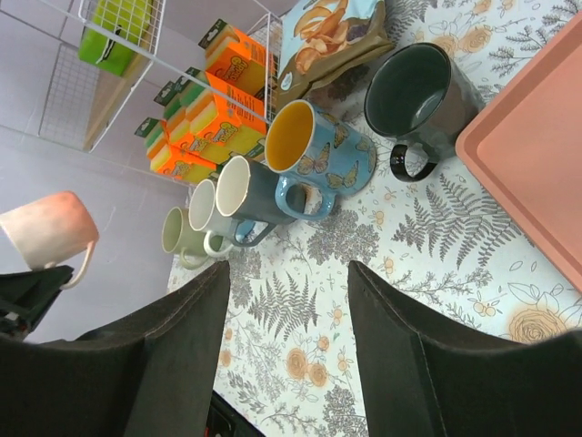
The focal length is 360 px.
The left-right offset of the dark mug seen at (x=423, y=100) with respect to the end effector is 14.7 cm right.
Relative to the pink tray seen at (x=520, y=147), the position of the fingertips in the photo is lower.
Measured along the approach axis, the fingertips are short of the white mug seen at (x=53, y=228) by 19.0 cm.
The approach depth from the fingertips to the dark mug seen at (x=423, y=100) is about 27.7 cm.
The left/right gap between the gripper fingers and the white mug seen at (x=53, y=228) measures 29.0 cm left.
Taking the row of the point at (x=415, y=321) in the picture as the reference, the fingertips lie above it.
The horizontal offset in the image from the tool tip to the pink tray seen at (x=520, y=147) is 20.2 cm right.
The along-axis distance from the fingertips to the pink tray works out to 16.9 cm.
